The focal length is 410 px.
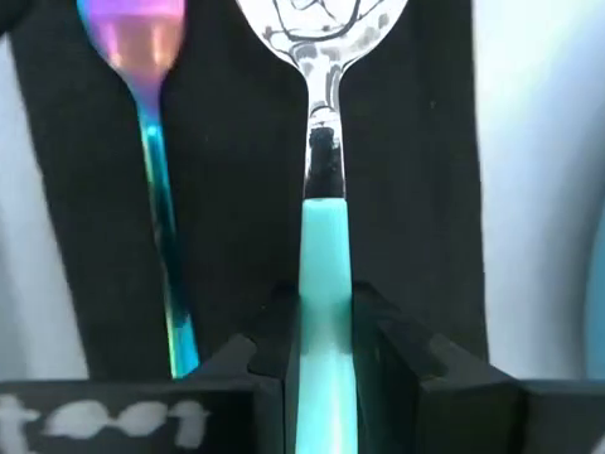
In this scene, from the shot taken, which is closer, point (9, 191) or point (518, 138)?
point (9, 191)

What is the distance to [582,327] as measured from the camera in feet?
0.52

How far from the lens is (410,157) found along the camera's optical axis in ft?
0.41

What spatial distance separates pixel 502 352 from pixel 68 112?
0.525ft

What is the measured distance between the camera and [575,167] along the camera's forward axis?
0.488ft

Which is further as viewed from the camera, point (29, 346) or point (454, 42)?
point (454, 42)

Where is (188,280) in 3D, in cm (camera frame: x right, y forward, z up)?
(-3.1, 10.9, -1.4)

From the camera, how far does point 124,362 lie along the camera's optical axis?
10.7cm

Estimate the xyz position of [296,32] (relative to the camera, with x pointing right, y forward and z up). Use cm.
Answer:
(-0.1, 10.0, 4.8)

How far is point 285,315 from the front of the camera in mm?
83

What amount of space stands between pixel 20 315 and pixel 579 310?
18.3cm

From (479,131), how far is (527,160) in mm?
26

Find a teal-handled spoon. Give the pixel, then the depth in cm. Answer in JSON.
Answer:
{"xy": [325, 189], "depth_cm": 10.1}

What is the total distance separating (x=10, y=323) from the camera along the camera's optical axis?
0.10 meters

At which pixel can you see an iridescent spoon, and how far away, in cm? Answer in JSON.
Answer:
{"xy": [153, 189], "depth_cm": 10.2}

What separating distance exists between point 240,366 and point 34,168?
70mm

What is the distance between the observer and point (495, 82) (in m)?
0.14

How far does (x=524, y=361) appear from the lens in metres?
0.16
